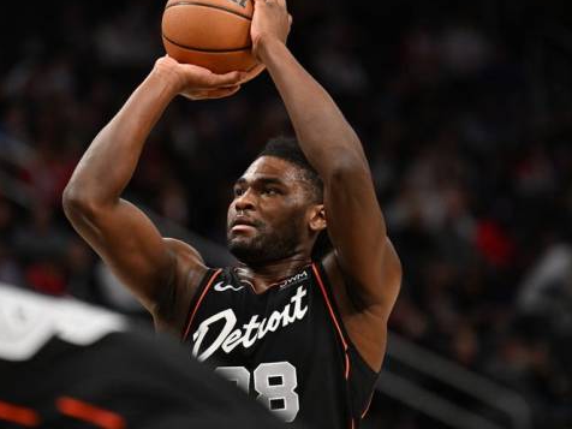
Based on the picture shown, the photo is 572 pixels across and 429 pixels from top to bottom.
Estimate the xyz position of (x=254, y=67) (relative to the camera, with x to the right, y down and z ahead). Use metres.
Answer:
(-0.11, -0.50, 9.51)

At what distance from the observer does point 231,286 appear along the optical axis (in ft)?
29.5

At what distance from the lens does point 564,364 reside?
77.1 feet

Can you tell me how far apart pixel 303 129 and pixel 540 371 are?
14257 mm

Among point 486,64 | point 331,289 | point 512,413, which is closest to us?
point 331,289

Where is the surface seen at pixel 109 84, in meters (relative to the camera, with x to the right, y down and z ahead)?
(-1.73, -1.27, 27.53)

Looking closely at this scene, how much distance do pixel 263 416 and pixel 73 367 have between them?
0.41 metres

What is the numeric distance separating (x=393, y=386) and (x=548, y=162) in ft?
27.0

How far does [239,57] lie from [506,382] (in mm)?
12781

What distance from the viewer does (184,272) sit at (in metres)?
9.11

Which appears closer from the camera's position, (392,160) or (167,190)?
(167,190)

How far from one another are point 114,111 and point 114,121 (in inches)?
696

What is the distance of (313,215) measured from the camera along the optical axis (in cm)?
936

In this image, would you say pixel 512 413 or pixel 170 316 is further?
pixel 512 413

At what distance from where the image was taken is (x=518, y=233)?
90.9 feet

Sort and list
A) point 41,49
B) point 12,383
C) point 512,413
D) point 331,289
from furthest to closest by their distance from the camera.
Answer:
point 41,49
point 512,413
point 331,289
point 12,383

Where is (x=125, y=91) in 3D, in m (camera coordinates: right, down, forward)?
(-1.58, -1.21, 27.56)

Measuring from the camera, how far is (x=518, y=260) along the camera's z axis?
27.1 m

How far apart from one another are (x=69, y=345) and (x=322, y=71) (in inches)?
1037

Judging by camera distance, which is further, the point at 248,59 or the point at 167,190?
the point at 167,190

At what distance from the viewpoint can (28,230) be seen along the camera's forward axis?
2206cm

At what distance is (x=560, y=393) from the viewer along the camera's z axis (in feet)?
73.8

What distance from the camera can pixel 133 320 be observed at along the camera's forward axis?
20240 mm
